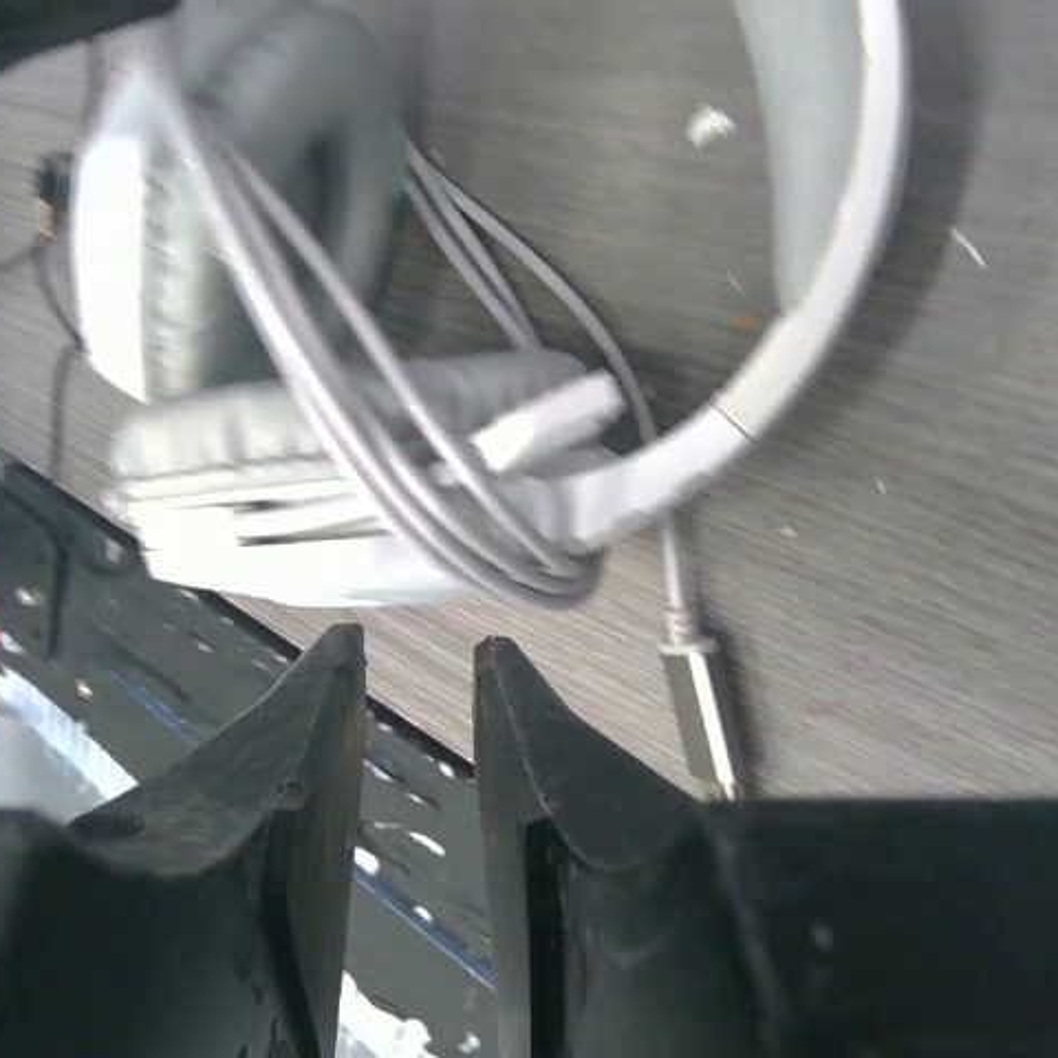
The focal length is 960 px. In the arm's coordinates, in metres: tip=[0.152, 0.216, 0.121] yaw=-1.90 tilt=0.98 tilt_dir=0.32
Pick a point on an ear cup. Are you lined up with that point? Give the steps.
Ear cup: pixel (298, 100)
Going straight down, the gripper lands at: (728, 561)
Gap right in the image ≈ -0.077 m
Gap up in the image ≈ 0.107 m
Image right, in the arm's axes = (cos(yaw), sin(yaw)) = (cos(-1.90), sin(-1.90)) = (-0.323, -0.946)
Image up, in the arm's axes = (-sin(yaw), cos(yaw)) = (0.946, -0.323)
Move = gap right × image right + gap up × image up = -0.077 × (-0.323, -0.946) + 0.107 × (0.946, -0.323) = (0.126, 0.038) m
New position = tip + move = (0.152, 0.216) + (0.126, 0.038) = (0.278, 0.254) m
Length of the move = √(0.126² + 0.038²) = 0.132 m
Lined up (within 0.02 m)? 0.132 ≥ 0.02, so no
